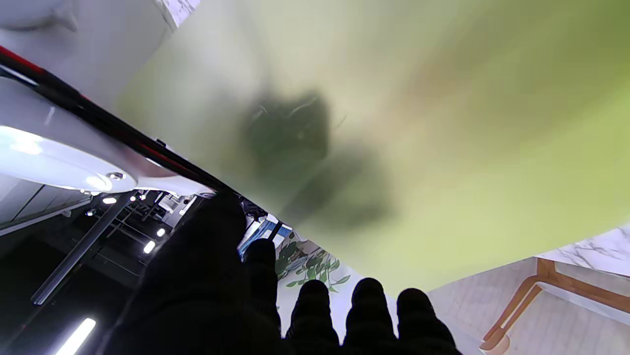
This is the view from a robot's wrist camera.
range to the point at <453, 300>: 52.4 cm
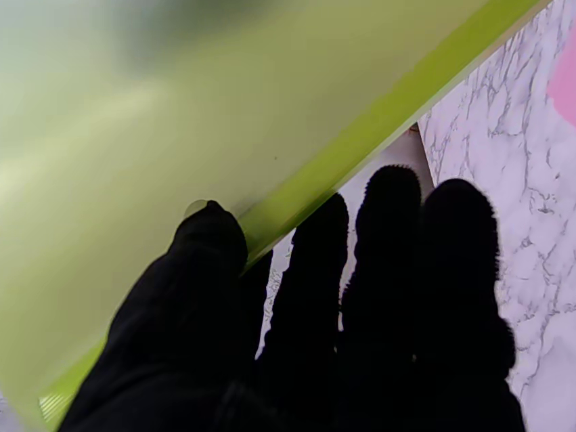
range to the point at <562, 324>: 30.8 cm
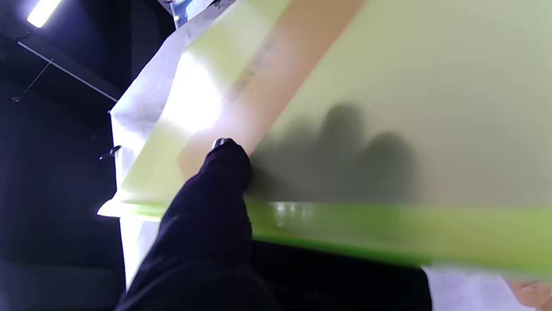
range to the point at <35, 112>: 247.2 cm
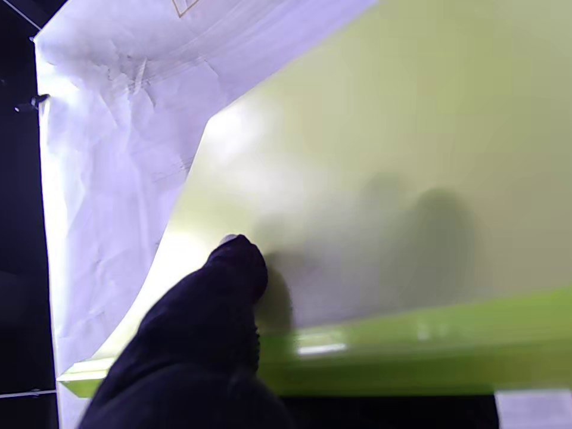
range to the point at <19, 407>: 181.4 cm
